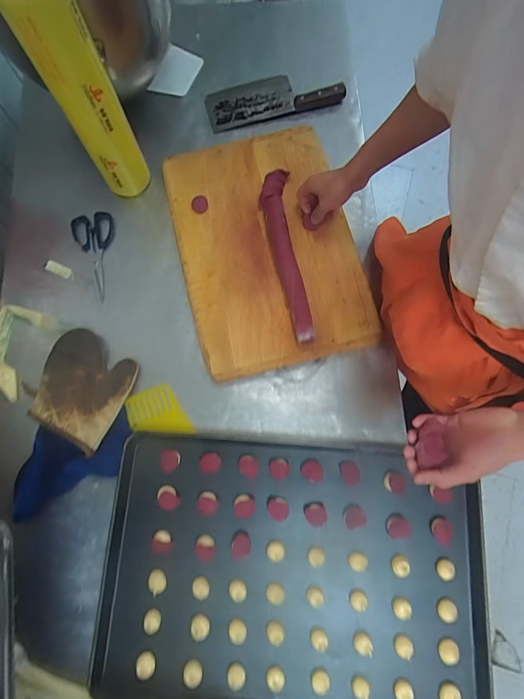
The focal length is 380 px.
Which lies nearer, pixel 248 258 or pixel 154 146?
pixel 248 258

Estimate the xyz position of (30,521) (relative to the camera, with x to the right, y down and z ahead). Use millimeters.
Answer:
(-394, 293, 646)

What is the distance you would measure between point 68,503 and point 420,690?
63.3 cm

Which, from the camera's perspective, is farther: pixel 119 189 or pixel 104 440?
pixel 119 189

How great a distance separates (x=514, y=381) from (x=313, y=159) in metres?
0.55

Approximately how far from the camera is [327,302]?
675mm

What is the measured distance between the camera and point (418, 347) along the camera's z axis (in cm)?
56.1

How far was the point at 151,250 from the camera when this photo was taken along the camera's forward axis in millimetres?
773

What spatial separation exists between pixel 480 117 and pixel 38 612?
870 millimetres

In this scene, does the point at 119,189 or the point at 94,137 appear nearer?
the point at 94,137

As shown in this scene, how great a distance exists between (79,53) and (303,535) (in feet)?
2.61

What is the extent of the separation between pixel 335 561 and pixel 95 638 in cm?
39.9

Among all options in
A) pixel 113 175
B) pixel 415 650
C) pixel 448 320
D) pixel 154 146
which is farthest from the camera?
pixel 154 146

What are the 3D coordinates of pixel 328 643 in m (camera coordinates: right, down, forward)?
(0.104, 0.459, 0.594)

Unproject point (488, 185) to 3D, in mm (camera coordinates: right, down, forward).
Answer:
(197, -143, 331)

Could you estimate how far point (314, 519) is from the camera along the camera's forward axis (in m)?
0.64

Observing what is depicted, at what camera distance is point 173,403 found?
2.277ft

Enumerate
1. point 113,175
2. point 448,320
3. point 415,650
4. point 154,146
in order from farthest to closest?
point 154,146 → point 113,175 → point 415,650 → point 448,320

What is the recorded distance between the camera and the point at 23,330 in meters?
0.72

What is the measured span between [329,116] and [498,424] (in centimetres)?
71.1

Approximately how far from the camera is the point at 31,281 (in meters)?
0.74

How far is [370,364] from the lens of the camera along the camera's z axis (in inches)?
27.68

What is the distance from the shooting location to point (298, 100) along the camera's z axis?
32.04 inches
